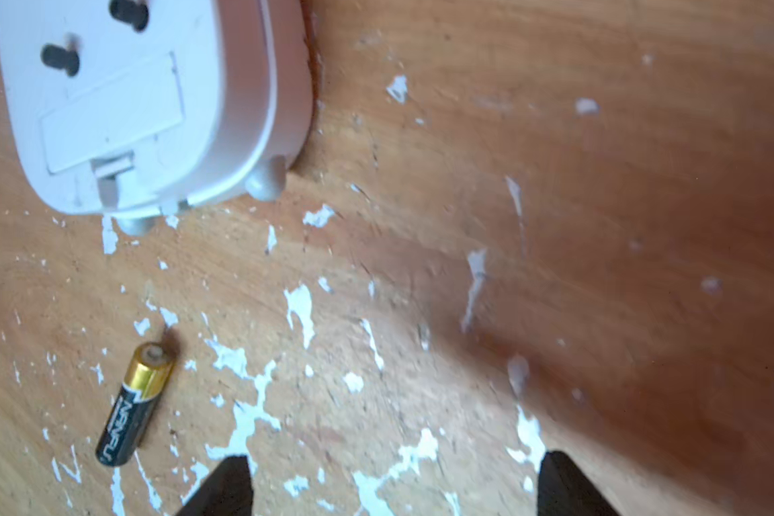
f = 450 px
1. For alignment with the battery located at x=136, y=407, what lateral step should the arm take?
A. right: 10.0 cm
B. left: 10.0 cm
B
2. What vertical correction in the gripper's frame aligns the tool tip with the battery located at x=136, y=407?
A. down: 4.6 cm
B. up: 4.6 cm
A
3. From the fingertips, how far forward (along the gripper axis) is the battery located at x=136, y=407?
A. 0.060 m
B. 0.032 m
A
